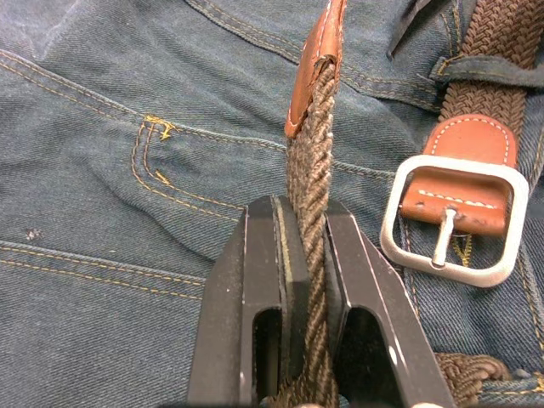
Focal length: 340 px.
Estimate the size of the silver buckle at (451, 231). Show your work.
Actual size: about 4.3 cm
Edge pixels: (441, 276), (468, 161)
Size in the image = sqrt((468 - 441)^2 + (276 - 161)^2) = 118 px
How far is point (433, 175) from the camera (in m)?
0.127
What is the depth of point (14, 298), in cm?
14.7
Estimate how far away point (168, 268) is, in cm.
14.8
